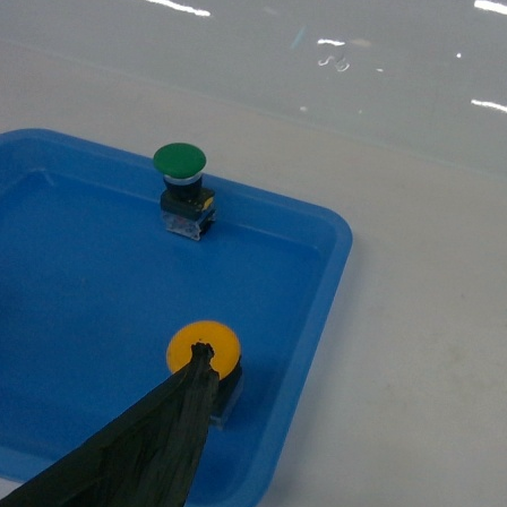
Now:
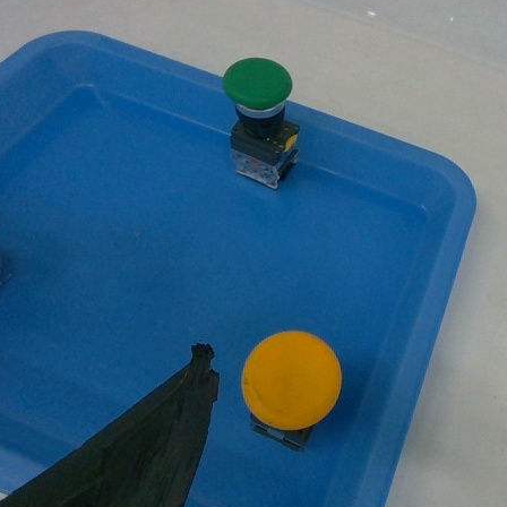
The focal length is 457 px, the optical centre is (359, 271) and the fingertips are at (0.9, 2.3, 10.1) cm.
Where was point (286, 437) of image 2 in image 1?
[211, 415]
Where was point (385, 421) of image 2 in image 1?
[281, 394]
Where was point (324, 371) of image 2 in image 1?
[227, 345]
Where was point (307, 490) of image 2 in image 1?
[227, 461]
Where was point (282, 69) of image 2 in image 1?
[198, 149]
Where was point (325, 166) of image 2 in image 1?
[238, 222]
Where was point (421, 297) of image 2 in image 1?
[309, 308]
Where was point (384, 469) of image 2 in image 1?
[280, 428]
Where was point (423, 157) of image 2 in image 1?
[312, 210]
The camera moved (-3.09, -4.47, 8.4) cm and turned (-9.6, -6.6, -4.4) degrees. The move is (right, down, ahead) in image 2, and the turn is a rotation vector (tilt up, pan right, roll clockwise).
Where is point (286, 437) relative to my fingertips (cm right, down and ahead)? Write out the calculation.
Same point in image 1: (211, 415)
Lens distortion: small
With the camera's turn undone = (211, 415) rotated by (9.6, 6.6, 4.4) degrees = (264, 322)
Disparity in y = 322 - 437 = -115 px
Pixels from centre = 322 - 271 = 51 px
Depth = (focal length * move down - pixels from centre * move ahead) / disparity = (457 * (-4.47) - 51 * 8.4) / (-115) = (-2042.79 - 428.4) / (-115) = -2471.19 / (-115) = 21.5 cm
Right of the camera = (x - centre x) * depth / focal length = (286 - 359) * 21.5 / 457 = -3.4 cm
Down from the camera = (y - centre y) * depth / focal length = (437 - 271) * 21.5 / 457 = 7.8 cm
Offset = (right, down, depth) - fingertips = (-3.4, 7.8, 21.5) - (0.9, 2.3, 10.1) = (-4.3, 5.5, 11.4) cm
Between the fingers? no
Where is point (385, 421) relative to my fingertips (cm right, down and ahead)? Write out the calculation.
Same point in image 1: (281, 394)
Lens distortion: small
With the camera's turn undone = (281, 394) rotated by (9.6, 6.6, 4.4) degrees = (330, 310)
Disparity in y = 310 - 421 = -111 px
Pixels from centre = 310 - 271 = 39 px
Depth = (focal length * move down - pixels from centre * move ahead) / disparity = (457 * (-4.47) - 39 * 8.4) / (-111) = (-2042.79 - 327.6) / (-111) = -2370.39 / (-111) = 21.4 cm
Right of the camera = (x - centre x) * depth / focal length = (385 - 359) * 21.4 / 457 = 1.2 cm
Down from the camera = (y - centre y) * depth / focal length = (421 - 271) * 21.4 / 457 = 7.0 cm
Offset = (right, down, depth) - fingertips = (1.2, 7.0, 21.4) - (0.9, 2.3, 10.1) = (0.3, 4.7, 11.3) cm
Between the fingers? no
